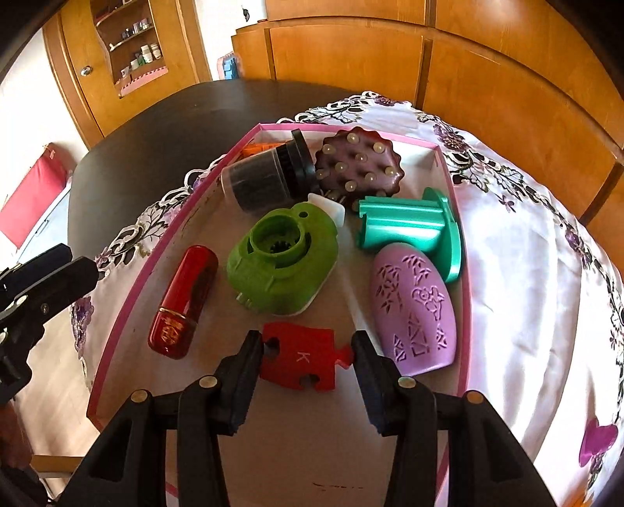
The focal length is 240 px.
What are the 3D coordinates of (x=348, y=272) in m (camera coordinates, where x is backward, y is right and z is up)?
(-0.148, 0.026, 0.000)

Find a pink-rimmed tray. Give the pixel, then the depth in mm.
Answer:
(117, 324), 113 mm

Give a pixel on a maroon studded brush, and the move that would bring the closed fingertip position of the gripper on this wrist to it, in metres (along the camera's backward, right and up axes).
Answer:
(359, 164), offset (-0.012, 0.033, 0.106)

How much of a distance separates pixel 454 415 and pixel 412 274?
0.072 m

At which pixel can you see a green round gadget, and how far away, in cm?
[281, 261], 11.3 cm

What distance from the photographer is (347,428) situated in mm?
102

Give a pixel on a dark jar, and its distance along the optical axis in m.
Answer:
(265, 179), 0.148 m

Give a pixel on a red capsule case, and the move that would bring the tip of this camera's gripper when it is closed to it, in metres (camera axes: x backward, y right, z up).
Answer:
(183,300), offset (0.007, -0.071, 0.020)

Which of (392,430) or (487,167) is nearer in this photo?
(392,430)

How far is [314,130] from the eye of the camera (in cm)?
20.9

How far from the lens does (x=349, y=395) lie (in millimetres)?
112

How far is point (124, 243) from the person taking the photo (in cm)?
18.7

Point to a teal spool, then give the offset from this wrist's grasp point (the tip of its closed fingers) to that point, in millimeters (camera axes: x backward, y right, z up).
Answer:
[413,230], offset (1, 61, 61)

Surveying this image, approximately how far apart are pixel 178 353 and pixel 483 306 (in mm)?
192

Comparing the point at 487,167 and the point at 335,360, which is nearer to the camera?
the point at 335,360

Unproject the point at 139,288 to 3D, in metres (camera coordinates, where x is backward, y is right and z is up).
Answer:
(-0.127, -0.108, -0.010)

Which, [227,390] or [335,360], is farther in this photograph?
[335,360]

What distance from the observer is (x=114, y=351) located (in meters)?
0.107

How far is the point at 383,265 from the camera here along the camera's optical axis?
124 mm

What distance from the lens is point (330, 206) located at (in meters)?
0.142

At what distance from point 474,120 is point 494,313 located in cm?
34.7

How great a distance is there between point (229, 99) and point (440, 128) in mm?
403

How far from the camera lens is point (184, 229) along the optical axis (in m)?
0.159
